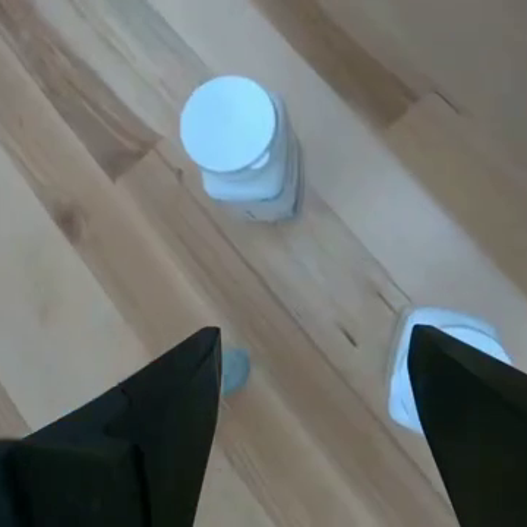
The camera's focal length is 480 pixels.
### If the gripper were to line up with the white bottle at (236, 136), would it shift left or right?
To line up with the white bottle at (236, 136), the gripper must shift left.

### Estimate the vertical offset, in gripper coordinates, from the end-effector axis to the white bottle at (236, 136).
The TCP, moving up or down in the gripper frame to center on the white bottle at (236, 136), needs to go 1.5 inches up.

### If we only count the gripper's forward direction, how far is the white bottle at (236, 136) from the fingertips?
The white bottle at (236, 136) lies ahead of the gripper tips, along the gripper axis, by 3.7 inches.

